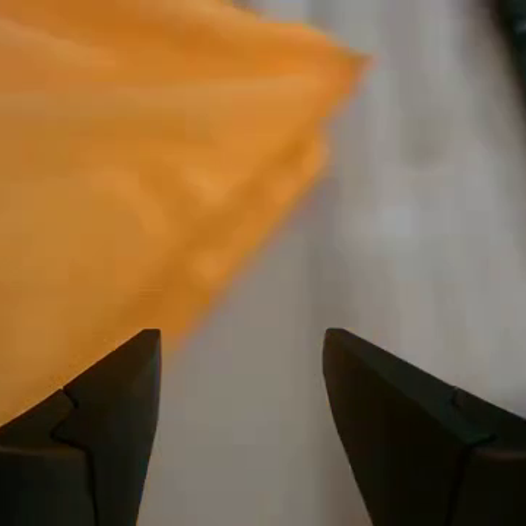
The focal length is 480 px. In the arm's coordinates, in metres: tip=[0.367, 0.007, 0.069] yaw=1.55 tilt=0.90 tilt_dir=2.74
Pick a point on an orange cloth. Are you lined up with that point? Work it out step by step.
Orange cloth: at (28, 161)
Going straight down, the gripper lands at: (139, 405)
Offset right in the picture ≈ -0.056 m
Offset up in the picture ≈ 0.083 m
Picture right, in the arm's axes = (cos(yaw), sin(yaw)) = (cos(1.55), sin(1.55)) = (0.021, 1.000)
Picture up, in the arm's axes = (-sin(yaw), cos(yaw)) = (-1.000, 0.021)
Move = offset right × picture right + offset up × picture up = -0.056 × (0.021, 1.000) + 0.083 × (-1.000, 0.021) = (-0.084, -0.054) m
Target = tip + move = (0.367, 0.007) + (-0.084, -0.054) = (0.283, -0.047) m
Length of the move = √((-0.084)² + (-0.054)²) = 0.100 m
Lined up (within 0.02 m)? 0.100 ≥ 0.02, so no
